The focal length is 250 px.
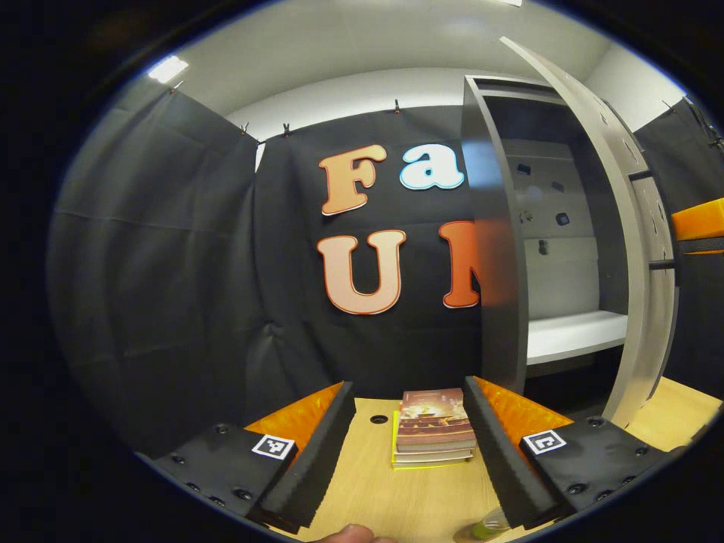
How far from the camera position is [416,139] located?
0.785 meters

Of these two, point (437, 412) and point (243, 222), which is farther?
point (243, 222)

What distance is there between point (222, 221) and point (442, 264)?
768 millimetres

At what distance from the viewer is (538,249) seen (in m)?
0.502

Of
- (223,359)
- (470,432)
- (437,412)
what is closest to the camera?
(470,432)

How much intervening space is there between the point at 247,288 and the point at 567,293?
3.351ft

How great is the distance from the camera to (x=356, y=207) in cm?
81.5

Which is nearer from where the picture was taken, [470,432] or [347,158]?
[470,432]

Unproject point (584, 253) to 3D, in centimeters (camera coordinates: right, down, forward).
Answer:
(60.3, -6.2, 45.2)

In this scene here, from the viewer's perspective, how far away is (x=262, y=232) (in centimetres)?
87.5

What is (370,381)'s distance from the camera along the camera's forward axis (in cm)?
79.5

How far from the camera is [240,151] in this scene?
803mm

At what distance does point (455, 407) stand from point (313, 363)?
0.566 metres

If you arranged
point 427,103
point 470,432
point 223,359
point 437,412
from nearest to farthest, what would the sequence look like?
point 470,432 < point 437,412 < point 223,359 < point 427,103

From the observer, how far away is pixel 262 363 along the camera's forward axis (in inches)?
29.90

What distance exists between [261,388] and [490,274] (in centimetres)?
84.1

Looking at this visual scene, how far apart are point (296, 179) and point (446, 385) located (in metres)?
1.043

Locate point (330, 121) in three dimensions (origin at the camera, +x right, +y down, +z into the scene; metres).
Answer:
(-0.179, -0.774, 0.899)

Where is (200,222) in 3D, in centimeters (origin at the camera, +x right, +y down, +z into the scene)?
(-53.6, -17.6, 64.6)

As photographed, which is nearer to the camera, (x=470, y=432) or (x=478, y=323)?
(x=470, y=432)

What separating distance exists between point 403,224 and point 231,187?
673 mm

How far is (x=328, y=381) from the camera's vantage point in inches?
33.86

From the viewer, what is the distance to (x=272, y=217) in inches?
34.67
